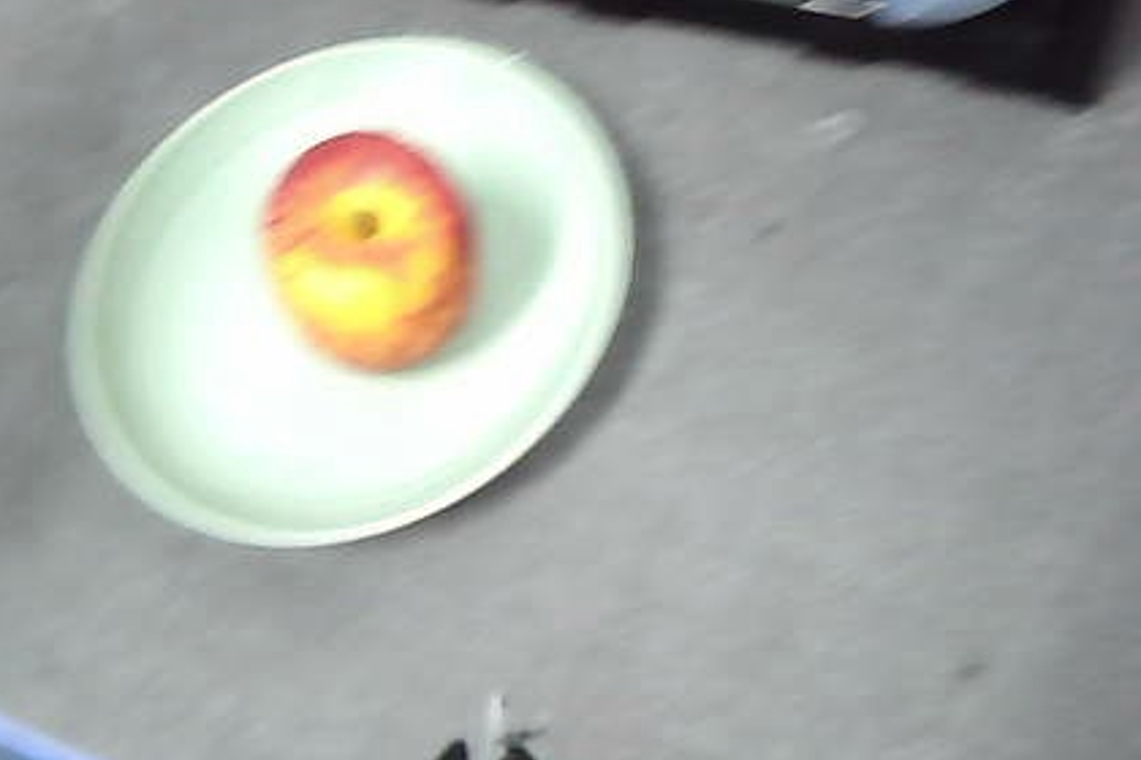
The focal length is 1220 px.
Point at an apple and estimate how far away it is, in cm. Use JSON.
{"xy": [368, 229], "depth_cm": 39.0}
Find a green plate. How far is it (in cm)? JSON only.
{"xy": [240, 432], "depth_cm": 44.1}
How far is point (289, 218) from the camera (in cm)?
38.6
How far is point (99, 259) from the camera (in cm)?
45.9
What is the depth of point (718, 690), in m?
0.373
